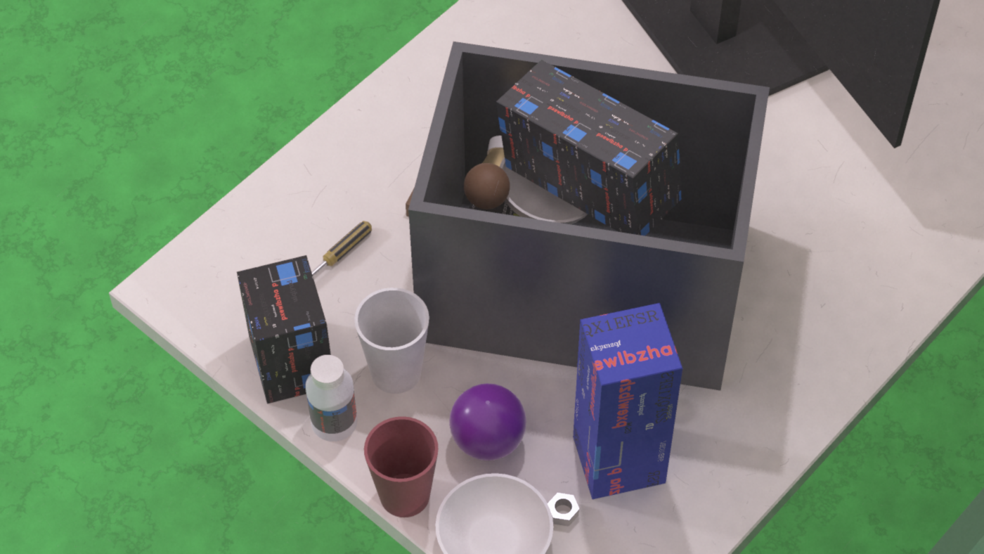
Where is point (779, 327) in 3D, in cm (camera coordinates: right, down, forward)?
(28.4, 5.0, 197.6)

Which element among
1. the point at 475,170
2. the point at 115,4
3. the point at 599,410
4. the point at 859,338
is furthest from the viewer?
the point at 115,4

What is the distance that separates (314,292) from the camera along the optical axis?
1.863m

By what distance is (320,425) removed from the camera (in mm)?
1884

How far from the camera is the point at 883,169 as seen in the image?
2084mm

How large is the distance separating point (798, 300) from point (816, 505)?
76.9 cm

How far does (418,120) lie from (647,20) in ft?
0.918

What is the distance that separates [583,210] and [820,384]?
0.979 feet

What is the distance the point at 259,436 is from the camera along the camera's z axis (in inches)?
108.53

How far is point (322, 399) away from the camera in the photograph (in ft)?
6.058

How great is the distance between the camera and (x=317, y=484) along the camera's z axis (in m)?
2.716

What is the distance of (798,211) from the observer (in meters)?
2.054

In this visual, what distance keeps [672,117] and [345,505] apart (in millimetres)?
984

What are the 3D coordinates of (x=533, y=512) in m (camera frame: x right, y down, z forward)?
(0.038, 0.216, 1.846)

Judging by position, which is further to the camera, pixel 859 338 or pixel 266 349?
pixel 859 338

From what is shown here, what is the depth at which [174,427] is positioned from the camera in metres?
2.765

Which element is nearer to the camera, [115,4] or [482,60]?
[482,60]
